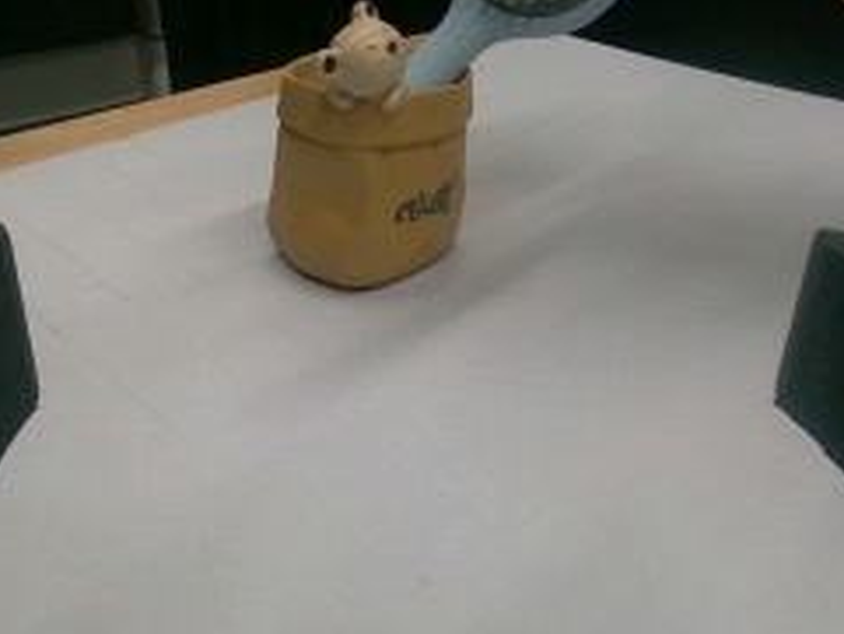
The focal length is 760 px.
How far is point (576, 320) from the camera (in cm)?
29.5
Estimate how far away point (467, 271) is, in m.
0.323
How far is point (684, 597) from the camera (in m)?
0.189
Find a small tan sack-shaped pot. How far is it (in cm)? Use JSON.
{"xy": [369, 166], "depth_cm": 27.9}
